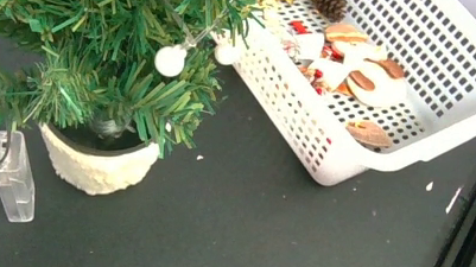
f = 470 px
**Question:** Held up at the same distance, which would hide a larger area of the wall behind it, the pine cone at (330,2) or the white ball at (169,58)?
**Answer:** the pine cone

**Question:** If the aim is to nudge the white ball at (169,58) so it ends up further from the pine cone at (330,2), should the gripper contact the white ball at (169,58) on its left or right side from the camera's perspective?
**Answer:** right

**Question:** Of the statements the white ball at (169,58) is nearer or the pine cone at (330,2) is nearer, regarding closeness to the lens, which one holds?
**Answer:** the white ball is nearer

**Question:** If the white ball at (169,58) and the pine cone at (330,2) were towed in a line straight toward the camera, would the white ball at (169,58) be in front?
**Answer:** yes

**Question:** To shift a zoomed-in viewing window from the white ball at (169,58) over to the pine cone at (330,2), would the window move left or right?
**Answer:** right

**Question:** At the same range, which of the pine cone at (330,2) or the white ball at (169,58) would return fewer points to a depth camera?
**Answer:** the white ball

